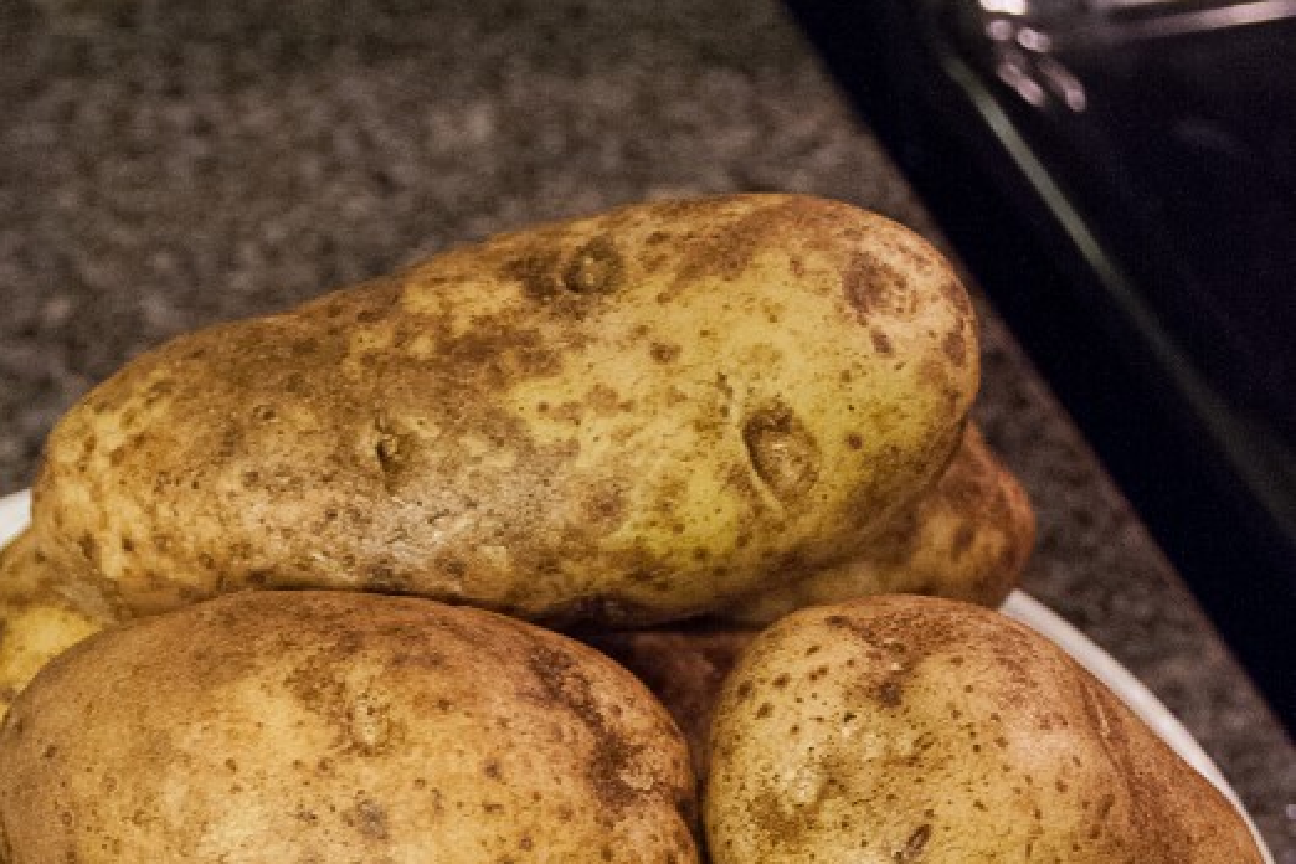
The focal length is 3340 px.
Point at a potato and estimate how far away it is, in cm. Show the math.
Position in the image: (532, 423)
Edge pixels: (36, 507), (974, 346)
Apparent size = sqrt((974 - 36)**2 + (507 - 346)**2) = 952 px
Real size ~ 14.0 cm
Distance = focal length * real size / apparent size = 3340 * 14.0 / 952 = 49.1 cm
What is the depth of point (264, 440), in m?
0.49
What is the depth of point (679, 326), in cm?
48.8
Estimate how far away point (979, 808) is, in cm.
45.8
